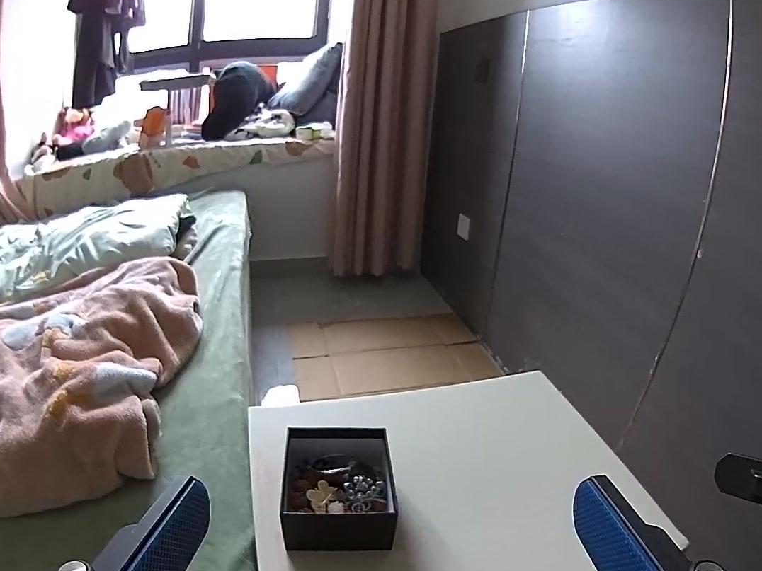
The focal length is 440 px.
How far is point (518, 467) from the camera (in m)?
0.48
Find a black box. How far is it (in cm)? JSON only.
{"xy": [304, 528], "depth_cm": 35.4}
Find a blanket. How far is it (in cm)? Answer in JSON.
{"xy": [21, 410], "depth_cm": 36.4}
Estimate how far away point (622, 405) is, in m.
0.91
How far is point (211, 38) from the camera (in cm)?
200.3
